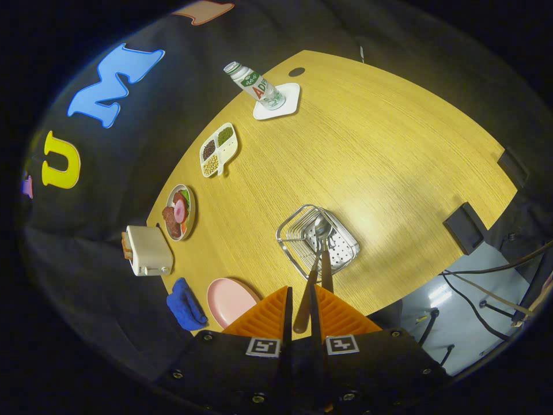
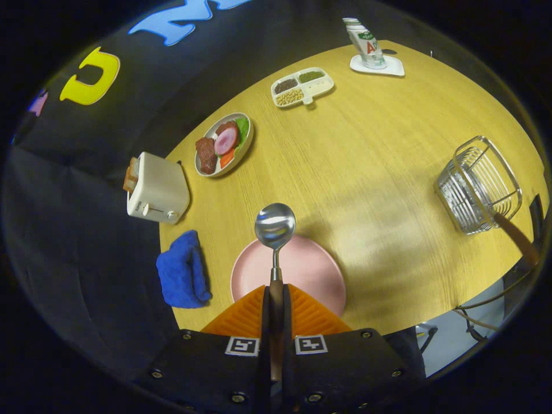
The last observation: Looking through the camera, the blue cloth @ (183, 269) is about 34.0 cm away.
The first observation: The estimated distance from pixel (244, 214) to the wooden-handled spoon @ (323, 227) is 20.6 cm.
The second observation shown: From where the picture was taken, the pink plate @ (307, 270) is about 26.6 cm away.
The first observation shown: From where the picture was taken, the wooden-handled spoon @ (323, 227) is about 31.2 cm away.
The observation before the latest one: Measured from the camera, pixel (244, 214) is 44.5 cm away.
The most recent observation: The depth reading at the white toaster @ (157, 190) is 39.9 cm.
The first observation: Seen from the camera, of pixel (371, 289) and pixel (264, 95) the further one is pixel (264, 95).
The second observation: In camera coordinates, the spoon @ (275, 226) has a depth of 15.9 cm.
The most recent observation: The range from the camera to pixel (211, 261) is 38.4 cm.
